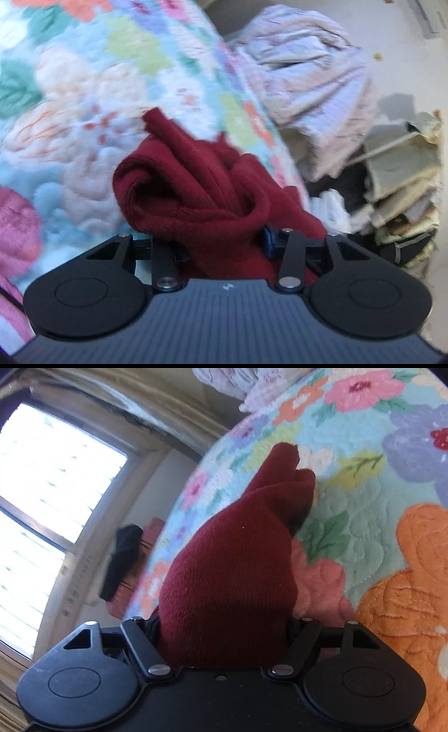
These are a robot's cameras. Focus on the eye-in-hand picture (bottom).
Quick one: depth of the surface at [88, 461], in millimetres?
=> About 1014 mm.
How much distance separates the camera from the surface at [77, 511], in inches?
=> About 38.2 in.
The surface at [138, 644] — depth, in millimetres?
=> About 69 mm.
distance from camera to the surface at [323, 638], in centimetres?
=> About 7.9 cm.
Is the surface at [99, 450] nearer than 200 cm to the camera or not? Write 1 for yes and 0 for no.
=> 1
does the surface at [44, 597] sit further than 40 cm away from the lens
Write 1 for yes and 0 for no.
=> 1
